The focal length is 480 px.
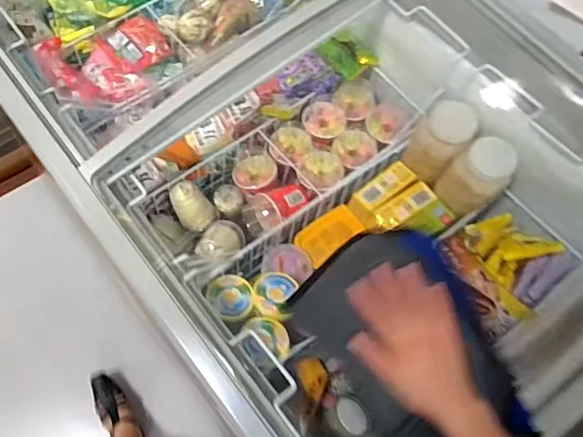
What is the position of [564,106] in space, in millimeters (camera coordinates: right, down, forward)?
(398, -163, 785)

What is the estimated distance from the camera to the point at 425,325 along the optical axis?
54.1cm

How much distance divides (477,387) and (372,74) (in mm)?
649

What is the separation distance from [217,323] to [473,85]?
0.56 m

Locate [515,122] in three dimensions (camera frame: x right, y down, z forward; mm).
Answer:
(343, -145, 813)

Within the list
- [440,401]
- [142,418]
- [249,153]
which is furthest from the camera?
[142,418]

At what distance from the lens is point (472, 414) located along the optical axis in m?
0.48

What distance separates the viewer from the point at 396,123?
983 mm

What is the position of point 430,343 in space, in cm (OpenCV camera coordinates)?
(14.6, 13.5, 52.8)

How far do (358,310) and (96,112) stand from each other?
56.5 centimetres

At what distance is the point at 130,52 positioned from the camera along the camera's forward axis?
3.060 feet

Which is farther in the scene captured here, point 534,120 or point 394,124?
point 394,124

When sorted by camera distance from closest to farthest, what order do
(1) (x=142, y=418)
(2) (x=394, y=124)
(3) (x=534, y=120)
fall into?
(3) (x=534, y=120) < (2) (x=394, y=124) < (1) (x=142, y=418)

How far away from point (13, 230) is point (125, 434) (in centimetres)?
67.2

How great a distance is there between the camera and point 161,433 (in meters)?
1.28

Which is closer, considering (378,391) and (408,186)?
(378,391)

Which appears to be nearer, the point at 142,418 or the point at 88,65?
the point at 88,65

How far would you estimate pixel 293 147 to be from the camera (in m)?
0.92

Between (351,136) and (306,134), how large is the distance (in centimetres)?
8.2

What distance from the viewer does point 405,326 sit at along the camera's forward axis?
540 mm

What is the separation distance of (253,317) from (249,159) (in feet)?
1.00

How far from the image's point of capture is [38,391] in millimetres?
1244

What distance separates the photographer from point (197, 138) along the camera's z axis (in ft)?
2.81
